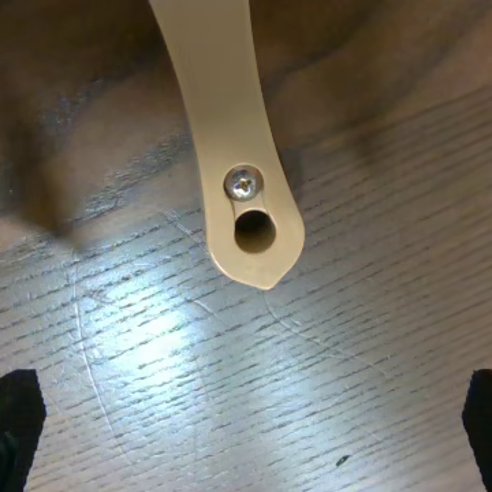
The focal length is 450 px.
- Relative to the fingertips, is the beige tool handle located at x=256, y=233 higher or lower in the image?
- higher
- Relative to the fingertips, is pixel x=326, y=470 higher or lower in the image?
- lower
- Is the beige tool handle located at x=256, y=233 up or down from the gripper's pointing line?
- up
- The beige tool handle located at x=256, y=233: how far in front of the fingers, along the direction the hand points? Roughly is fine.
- 3 centimeters
